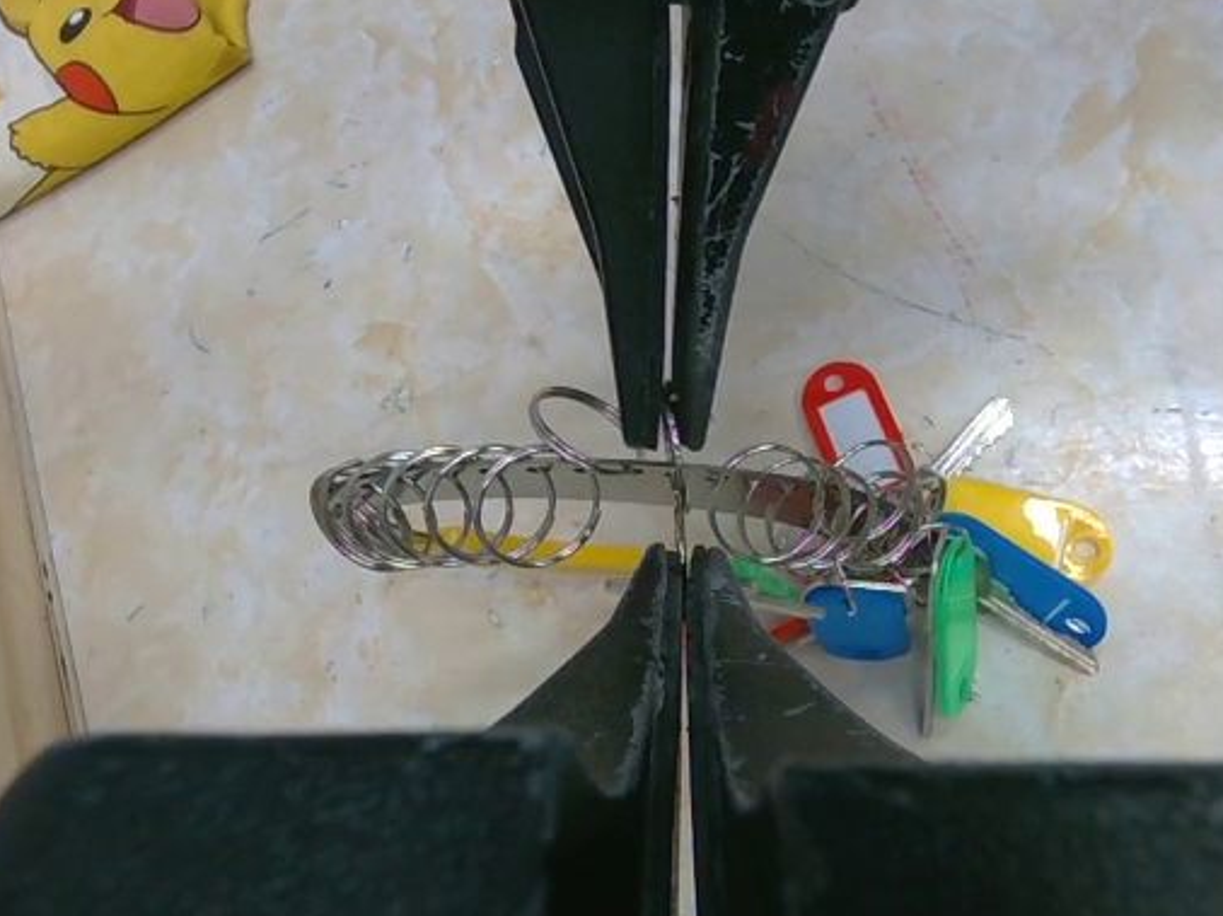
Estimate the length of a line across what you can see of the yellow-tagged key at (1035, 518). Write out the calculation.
Real span ≈ 4.1 cm
Edges: (961, 477), (1110, 560)
Span in pixels = √((1110 − 961)² + (560 − 477)²) = 171 px
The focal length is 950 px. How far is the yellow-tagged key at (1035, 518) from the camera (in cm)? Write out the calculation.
Distance from the camera = focal length × real span ÷ span in pixels = 950 × 4.1 ÷ 171 = 22.8 cm
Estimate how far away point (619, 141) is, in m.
0.120
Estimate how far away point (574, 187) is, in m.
0.127
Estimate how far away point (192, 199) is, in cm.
38.5
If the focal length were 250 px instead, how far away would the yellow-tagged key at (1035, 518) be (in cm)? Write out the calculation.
Distance from the camera = focal length × real span ÷ span in pixels = 250 × 4.1 ÷ 171 = 6.0 cm
